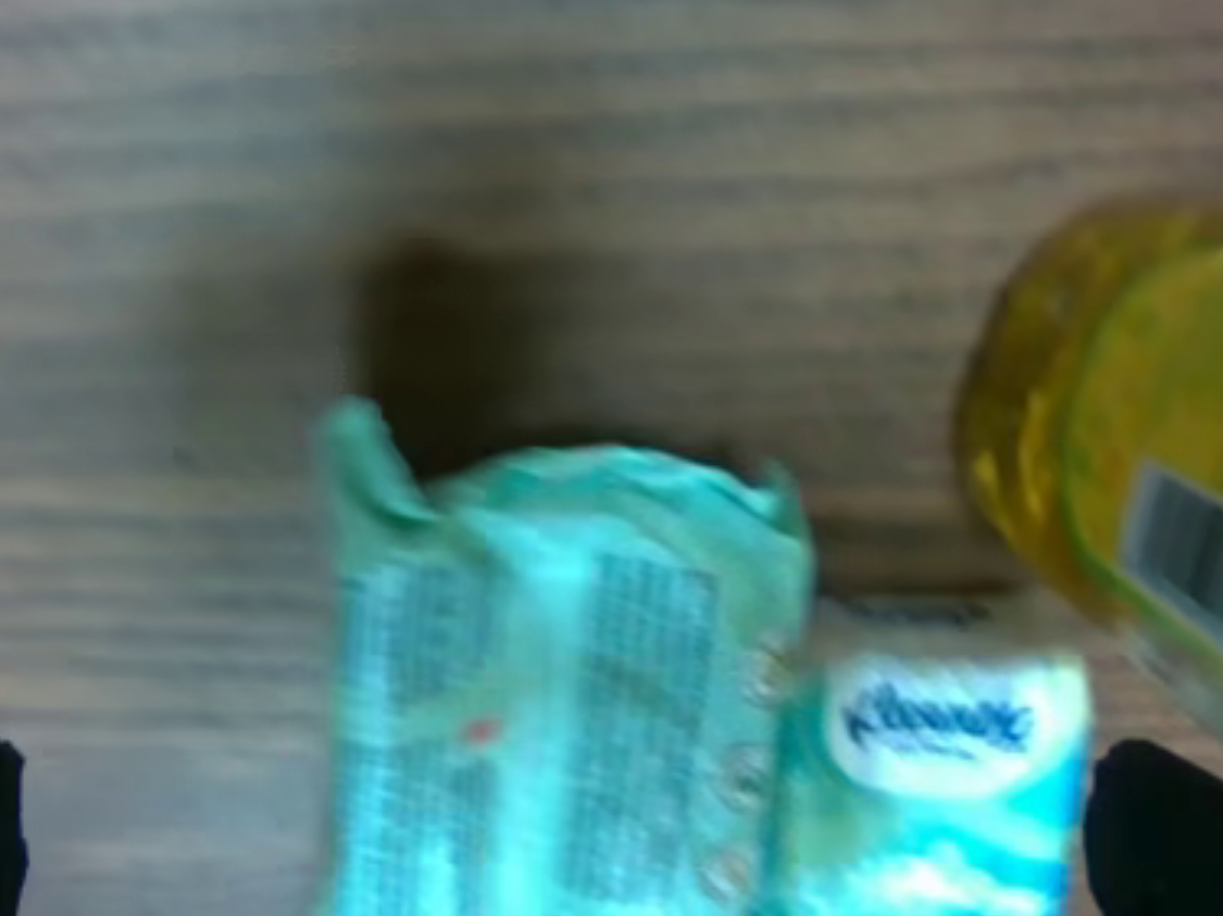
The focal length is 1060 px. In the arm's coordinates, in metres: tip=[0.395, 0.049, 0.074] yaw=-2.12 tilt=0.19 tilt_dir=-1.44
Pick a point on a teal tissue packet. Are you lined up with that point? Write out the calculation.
Teal tissue packet: pixel (578, 585)
Going straight down, the gripper lands at: (528, 561)
Error right in the image ~ 0.006 m
Error up in the image ~ -0.004 m
Image right, in the arm's axes = (cos(yaw), sin(yaw)) = (cos(-2.12), sin(-2.12)) = (-0.522, -0.853)
Image up, in the arm's axes = (-sin(yaw), cos(yaw)) = (0.853, -0.522)
Move = error right * image right + error up * image up = 0.006 * (-0.522, -0.853) + (-0.004) * (0.853, -0.522) = (-0.007, -0.003) m
Goal = tip + move = (0.395, 0.049) + (-0.007, -0.003) = (0.388, 0.046) m
Distance to move = sqrt((-0.007)**2 + (-0.003)**2) = 0.008 m
Lined up (within 0.02 m)? 0.008 < 0.02, so yes
